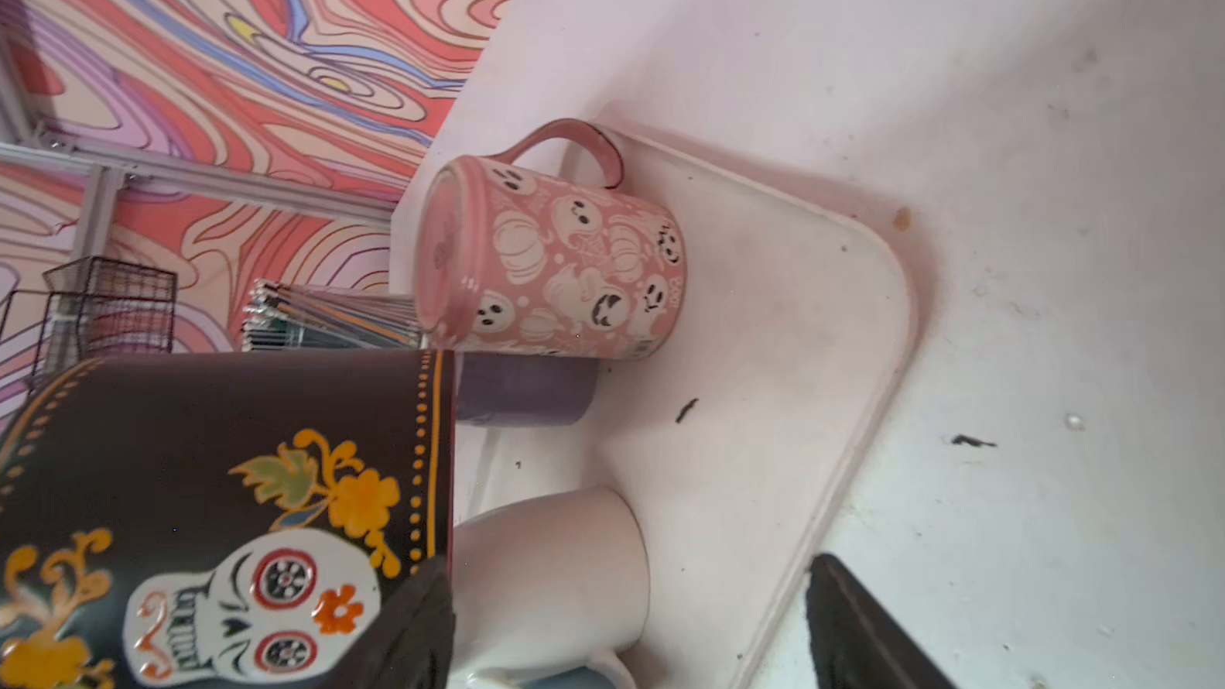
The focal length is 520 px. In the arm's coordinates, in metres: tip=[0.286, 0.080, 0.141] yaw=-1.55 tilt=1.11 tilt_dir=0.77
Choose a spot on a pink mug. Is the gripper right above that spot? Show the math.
Pink mug: at (558, 267)
Going straight down, the gripper lands at: (935, 513)
Error right in the image ≈ -0.107 m
Error up in the image ≈ 0.090 m
Image right, in the arm's axes = (cos(yaw), sin(yaw)) = (cos(-1.55), sin(-1.55)) = (0.021, -1.000)
Image up, in the arm's axes = (-sin(yaw), cos(yaw)) = (1.000, 0.021)
Move = error right × image right + error up × image up = -0.107 × (0.021, -1.000) + 0.090 × (1.000, 0.021) = (0.088, 0.109) m
Goal = tip + move = (0.286, 0.080) + (0.088, 0.109) = (0.374, 0.189) m
Length of the move = √(0.088² + 0.109²) = 0.140 m
Lined up (within 0.02 m)? 0.140 ≥ 0.02, so no
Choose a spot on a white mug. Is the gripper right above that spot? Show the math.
White mug: at (550, 573)
Going straight down, the gripper lands at: (935, 513)
Error right in the image ≈ -0.156 m
Error up in the image ≈ -0.037 m
Image right, in the arm's axes = (cos(yaw), sin(yaw)) = (cos(-1.55), sin(-1.55)) = (0.021, -1.000)
Image up, in the arm's axes = (-sin(yaw), cos(yaw)) = (1.000, 0.021)
Move = error right × image right + error up × image up = -0.156 × (0.021, -1.000) + (-0.037) × (1.000, 0.021) = (-0.040, 0.155) m
Goal = tip + move = (0.286, 0.080) + (-0.040, 0.155) = (0.246, 0.235) m
Length of the move = √((-0.040)² + 0.155²) = 0.160 m
Lined up (within 0.02 m)? 0.160 ≥ 0.02, so no
